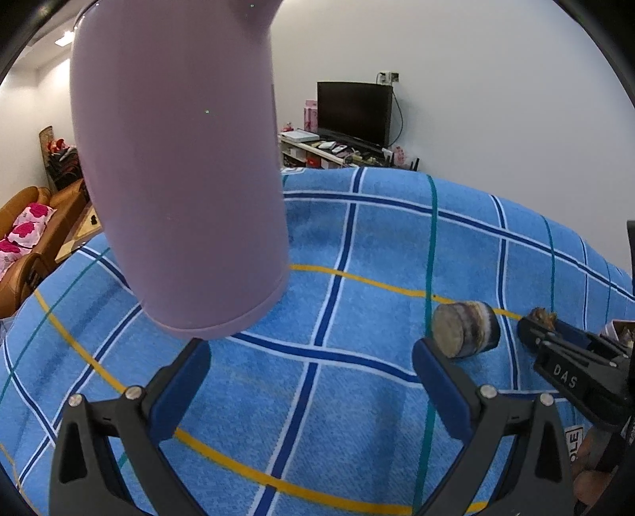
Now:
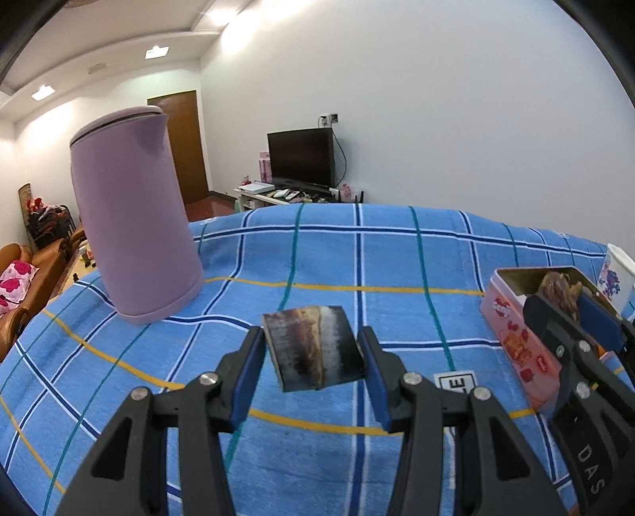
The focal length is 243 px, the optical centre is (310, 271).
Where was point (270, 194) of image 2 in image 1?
[315, 144]
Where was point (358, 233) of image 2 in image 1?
[503, 239]
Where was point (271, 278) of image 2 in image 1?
[400, 282]
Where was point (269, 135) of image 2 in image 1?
[319, 84]
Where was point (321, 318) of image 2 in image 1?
moved
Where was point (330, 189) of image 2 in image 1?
[383, 150]
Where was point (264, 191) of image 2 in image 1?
[307, 140]
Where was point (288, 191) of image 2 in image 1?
[334, 143]
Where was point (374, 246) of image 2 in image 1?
[516, 260]
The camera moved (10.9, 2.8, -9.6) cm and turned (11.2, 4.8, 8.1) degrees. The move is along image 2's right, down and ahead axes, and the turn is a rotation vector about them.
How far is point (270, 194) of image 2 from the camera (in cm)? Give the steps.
In image 1: (315, 144)
Lens distortion: too large to triangulate
Depth by eye ≈ 199.8 cm
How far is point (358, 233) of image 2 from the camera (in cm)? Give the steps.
In image 1: (503, 239)
Lens distortion: too large to triangulate
Depth by eye ≈ 29.7 cm
